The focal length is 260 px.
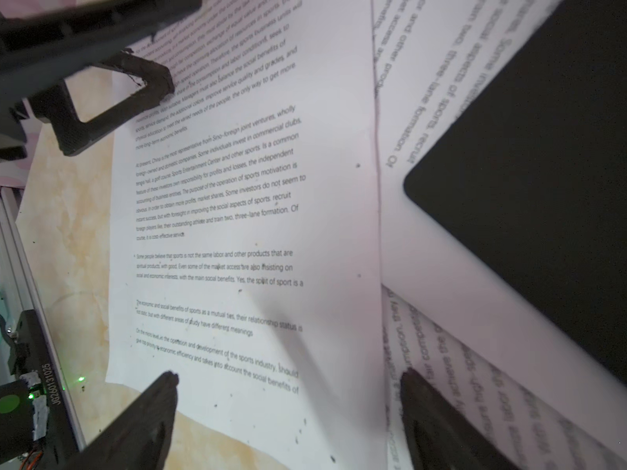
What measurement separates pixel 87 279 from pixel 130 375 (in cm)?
9.7

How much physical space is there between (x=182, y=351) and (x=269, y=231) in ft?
0.308

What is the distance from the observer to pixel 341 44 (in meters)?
0.113

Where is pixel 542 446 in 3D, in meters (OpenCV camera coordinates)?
(0.064, 0.056, 0.082)

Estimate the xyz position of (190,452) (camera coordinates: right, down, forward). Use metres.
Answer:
(-0.073, 0.120, 0.148)

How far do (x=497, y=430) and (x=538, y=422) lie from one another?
11mm

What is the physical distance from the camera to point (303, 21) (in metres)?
0.122

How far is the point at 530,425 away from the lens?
0.273ft

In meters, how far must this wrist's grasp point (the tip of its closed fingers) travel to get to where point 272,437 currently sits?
0.049

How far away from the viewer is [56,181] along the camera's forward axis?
0.829ft

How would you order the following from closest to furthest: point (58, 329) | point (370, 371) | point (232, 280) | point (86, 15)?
point (86, 15), point (370, 371), point (232, 280), point (58, 329)

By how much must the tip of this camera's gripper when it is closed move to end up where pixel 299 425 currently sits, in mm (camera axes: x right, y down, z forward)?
(4, 28, 23)

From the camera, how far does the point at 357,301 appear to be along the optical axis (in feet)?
0.350

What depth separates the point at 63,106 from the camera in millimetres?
137

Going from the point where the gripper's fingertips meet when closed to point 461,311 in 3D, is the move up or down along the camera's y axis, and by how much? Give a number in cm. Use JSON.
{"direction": "up", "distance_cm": 2.7}

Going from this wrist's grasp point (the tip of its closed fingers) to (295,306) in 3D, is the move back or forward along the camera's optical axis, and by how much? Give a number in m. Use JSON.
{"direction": "forward", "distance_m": 0.026}

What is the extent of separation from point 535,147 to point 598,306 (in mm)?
43

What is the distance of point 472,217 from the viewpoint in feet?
0.292

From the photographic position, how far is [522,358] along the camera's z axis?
0.084 metres

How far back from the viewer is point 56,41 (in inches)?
2.42

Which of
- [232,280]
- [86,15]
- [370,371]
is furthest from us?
[232,280]

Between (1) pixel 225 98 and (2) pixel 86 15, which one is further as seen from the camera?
(1) pixel 225 98

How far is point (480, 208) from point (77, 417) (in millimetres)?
334

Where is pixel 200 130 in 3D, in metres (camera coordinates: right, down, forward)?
(-0.069, -0.059, 0.152)

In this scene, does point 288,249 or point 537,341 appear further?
point 288,249

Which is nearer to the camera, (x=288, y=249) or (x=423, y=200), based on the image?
(x=423, y=200)

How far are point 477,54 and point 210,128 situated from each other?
12.6cm
